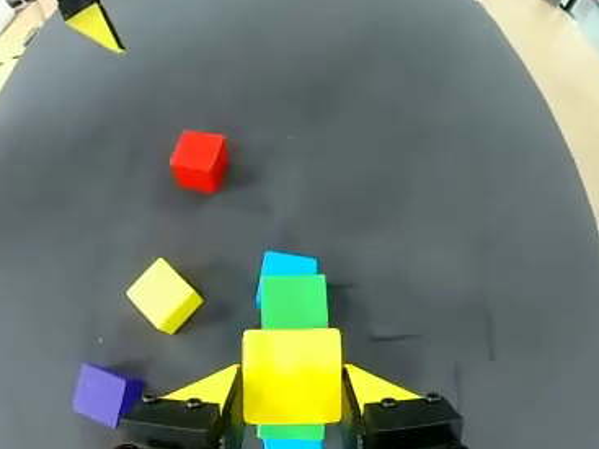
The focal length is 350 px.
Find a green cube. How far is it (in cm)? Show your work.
Location: (291, 302)
Endpoints: (261, 302), (327, 302)
Size in pixels = 327 - 261 = 66 px
Actual size ≈ 3.0 cm
Distance = focal length × actual size / size in pixels = 350 × 3.0 / 66 = 15.9 cm
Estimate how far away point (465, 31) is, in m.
0.363
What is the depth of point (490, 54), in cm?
35.0
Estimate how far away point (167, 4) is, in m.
0.330
